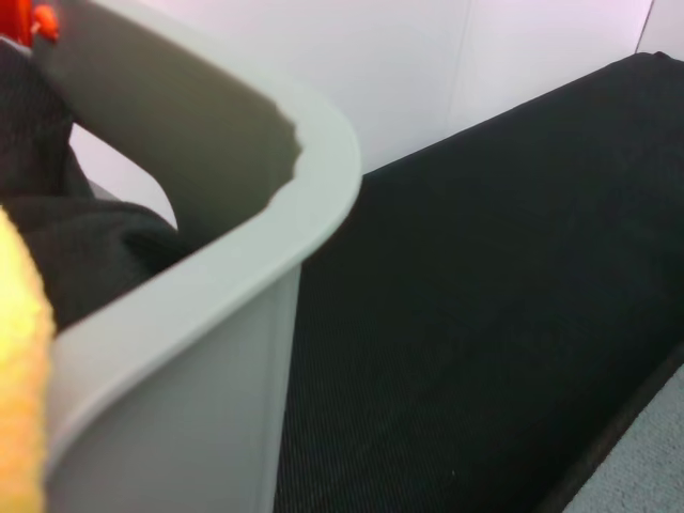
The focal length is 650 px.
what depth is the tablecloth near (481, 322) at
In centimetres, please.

37.3 centimetres.

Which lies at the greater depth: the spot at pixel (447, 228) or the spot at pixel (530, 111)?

The spot at pixel (530, 111).

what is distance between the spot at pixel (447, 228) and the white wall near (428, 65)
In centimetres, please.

14.3 centimetres.

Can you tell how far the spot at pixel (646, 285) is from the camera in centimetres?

41.3 centimetres.

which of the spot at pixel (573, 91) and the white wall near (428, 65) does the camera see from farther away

The spot at pixel (573, 91).

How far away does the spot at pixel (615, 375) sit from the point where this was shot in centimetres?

34.7 centimetres.

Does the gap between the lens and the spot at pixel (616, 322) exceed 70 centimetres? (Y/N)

N.

